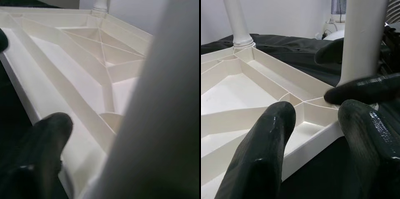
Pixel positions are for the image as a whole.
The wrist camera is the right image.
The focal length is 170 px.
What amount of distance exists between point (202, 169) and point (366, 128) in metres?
0.160

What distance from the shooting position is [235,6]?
0.370 m

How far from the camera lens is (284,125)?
0.260 ft

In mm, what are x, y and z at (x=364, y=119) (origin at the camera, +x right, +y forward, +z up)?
(26, 70, -8)

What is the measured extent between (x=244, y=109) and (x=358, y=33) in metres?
0.154

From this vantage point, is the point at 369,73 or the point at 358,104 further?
the point at 369,73

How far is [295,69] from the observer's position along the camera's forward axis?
296 mm

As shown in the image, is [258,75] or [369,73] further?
[258,75]

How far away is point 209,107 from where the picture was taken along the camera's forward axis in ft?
0.867

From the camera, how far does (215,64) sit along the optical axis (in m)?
0.361

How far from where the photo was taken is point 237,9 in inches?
14.76

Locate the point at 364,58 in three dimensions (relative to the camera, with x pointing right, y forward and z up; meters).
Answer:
(0.058, 0.153, 0.037)

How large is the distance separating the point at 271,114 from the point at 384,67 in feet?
0.405

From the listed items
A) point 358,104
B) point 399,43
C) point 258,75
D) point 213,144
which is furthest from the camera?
point 258,75

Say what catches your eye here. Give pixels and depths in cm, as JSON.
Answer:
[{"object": "leg", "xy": [362, 37], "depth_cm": 14.6}]

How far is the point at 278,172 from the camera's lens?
6.3 cm

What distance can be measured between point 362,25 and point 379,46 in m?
0.025

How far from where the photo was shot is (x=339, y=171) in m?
0.162
